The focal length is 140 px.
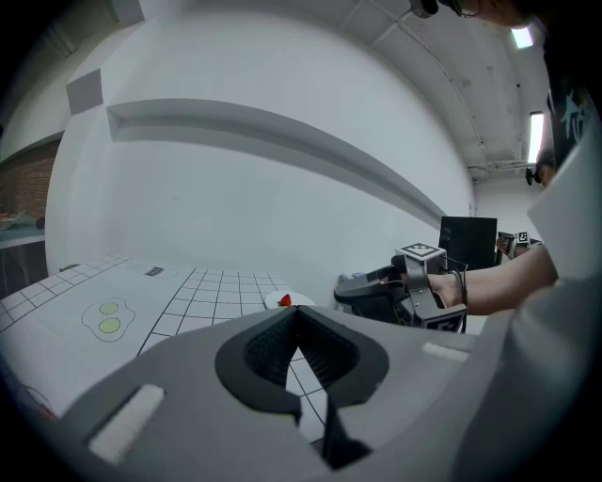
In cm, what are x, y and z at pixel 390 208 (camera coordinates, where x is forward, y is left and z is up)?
(99.1, -71.3, 24.5)

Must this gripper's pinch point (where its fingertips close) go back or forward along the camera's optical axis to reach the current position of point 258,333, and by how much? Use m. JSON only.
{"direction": "back", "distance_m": 0.044}

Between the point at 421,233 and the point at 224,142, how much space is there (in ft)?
5.97

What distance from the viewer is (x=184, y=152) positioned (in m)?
0.51

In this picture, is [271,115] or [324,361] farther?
[271,115]

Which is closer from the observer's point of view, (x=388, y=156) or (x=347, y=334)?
(x=347, y=334)

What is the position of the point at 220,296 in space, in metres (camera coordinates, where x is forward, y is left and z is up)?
(0.377, 0.238, -0.170)

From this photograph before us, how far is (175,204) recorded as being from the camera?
528mm

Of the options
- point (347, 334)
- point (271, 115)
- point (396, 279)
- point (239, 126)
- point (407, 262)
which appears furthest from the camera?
point (239, 126)

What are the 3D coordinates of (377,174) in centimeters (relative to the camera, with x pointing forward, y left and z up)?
(88.0, -54.9, 46.1)

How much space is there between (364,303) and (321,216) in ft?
2.03

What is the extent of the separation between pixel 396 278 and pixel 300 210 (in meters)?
0.60

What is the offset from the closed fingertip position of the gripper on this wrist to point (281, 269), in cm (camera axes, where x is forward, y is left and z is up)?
(63.5, 10.6, -10.8)

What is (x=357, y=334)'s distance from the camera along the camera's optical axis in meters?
0.06

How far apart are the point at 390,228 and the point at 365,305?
1.02 metres

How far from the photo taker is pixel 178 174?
51.4 centimetres

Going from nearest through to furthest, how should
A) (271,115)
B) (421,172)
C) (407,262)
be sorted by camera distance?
(407,262), (271,115), (421,172)

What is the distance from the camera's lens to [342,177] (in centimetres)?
81.1

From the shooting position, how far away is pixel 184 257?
1.866ft

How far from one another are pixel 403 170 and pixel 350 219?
21.86 inches

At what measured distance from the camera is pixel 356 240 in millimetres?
900

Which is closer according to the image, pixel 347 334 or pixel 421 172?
pixel 347 334

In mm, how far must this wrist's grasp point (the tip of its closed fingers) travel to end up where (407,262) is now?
175

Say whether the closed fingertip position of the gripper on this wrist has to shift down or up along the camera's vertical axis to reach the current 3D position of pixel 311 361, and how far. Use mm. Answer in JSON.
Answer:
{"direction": "down", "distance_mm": 38}

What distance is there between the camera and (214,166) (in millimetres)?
571

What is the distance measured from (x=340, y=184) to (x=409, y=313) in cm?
80.2

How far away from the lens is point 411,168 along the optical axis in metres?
0.85
